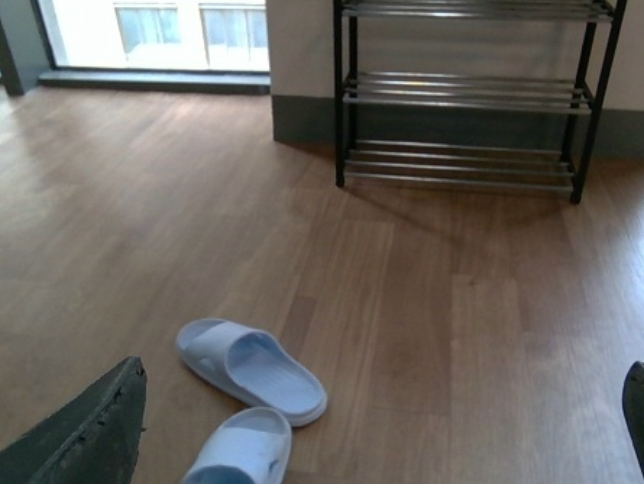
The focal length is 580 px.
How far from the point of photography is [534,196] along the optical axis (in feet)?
3.91

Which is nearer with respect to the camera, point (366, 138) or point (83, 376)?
point (83, 376)

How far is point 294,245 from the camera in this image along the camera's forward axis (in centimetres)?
104.6

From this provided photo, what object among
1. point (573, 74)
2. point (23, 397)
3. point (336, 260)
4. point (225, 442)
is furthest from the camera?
point (573, 74)

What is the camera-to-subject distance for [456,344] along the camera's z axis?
82.7cm

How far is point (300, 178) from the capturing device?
1.27m

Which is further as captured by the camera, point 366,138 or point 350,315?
point 366,138

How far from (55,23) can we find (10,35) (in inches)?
7.73

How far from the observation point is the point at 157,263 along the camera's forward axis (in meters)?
1.01

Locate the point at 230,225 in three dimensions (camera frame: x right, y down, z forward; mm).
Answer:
(-174, -32, 1113)

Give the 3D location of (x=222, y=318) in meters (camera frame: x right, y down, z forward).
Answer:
(-0.152, 0.116, 0.886)

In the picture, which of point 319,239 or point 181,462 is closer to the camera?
point 181,462

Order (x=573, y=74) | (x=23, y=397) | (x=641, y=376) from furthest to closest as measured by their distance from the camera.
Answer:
(x=573, y=74), (x=23, y=397), (x=641, y=376)

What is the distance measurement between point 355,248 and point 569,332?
1.264 ft

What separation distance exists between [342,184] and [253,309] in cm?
43.3

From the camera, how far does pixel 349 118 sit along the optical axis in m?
1.38

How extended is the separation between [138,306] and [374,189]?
551mm

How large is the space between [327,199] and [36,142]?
0.79 metres

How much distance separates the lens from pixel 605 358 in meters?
0.79

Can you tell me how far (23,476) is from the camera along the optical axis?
0.228ft

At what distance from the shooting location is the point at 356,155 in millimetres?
1360

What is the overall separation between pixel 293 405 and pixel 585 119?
1.00 m

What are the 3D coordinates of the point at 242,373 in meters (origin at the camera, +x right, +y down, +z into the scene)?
(-0.101, 0.166, 0.734)
